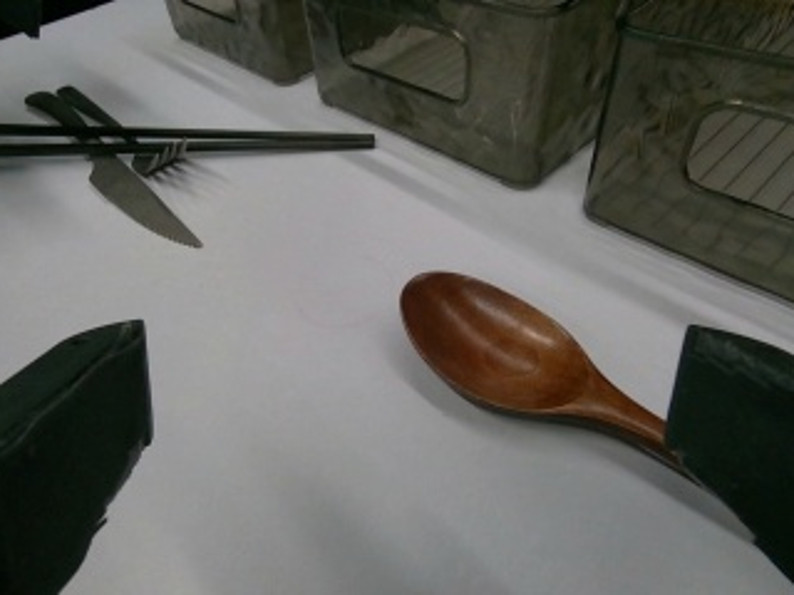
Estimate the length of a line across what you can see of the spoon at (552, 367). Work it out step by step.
Actual span ≈ 2.9 cm
Edge pixels: (529, 414), (570, 332)
Apparent span = √((570 − 529)² + (414 − 332)²) = 92 px
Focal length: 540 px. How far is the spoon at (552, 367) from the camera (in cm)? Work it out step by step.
Depth = focal length × actual span ÷ apparent span = 540 × 2.9 ÷ 92 = 17.0 cm
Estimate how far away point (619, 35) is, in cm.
17.4
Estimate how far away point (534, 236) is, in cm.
21.8
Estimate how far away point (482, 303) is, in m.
0.17
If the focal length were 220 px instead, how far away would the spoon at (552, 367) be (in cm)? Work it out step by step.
Depth = focal length × actual span ÷ apparent span = 220 × 2.9 ÷ 92 = 6.9 cm
